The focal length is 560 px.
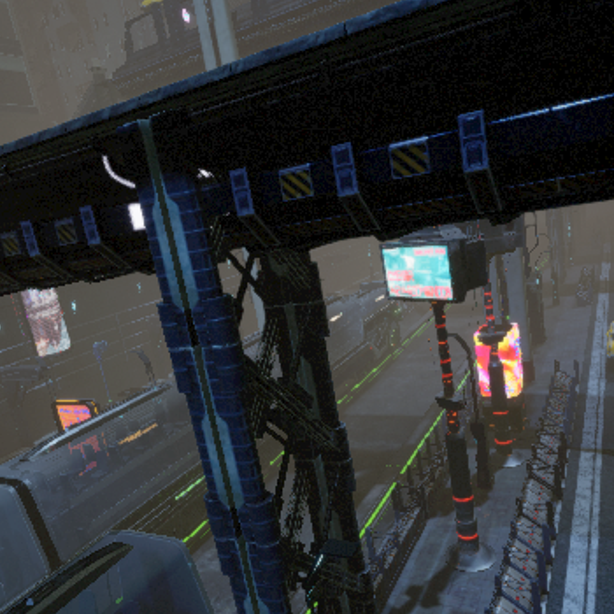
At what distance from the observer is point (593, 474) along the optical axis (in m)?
19.3

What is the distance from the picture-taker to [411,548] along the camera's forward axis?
1674 cm

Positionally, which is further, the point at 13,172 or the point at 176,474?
the point at 176,474

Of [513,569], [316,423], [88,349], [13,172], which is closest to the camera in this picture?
[13,172]

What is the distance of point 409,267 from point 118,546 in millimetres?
9310

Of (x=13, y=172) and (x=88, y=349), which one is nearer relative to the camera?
(x=13, y=172)

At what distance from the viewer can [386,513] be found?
68.9 feet

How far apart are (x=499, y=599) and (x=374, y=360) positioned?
2439 centimetres

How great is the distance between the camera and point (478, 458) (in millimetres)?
19424

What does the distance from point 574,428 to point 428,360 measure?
16833 millimetres

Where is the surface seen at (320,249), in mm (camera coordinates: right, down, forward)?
(1609, -6717, 68806)

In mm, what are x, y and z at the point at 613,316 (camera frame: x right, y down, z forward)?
(20813, 769, 38245)

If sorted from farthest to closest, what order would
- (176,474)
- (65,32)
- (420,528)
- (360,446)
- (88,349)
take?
1. (65,32)
2. (88,349)
3. (360,446)
4. (176,474)
5. (420,528)

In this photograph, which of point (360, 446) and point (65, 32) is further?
point (65, 32)

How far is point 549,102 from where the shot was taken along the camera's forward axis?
5617 mm

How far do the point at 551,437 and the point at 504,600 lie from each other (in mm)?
9613

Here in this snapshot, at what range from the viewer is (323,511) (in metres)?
10.6

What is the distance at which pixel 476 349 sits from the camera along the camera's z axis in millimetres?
37515

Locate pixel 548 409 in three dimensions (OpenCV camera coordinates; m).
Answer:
(10.18, 4.39, 23.49)

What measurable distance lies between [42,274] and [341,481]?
6292mm

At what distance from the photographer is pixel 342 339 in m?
36.3

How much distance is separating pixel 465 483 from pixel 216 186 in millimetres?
11958

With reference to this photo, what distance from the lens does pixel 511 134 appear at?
209 inches
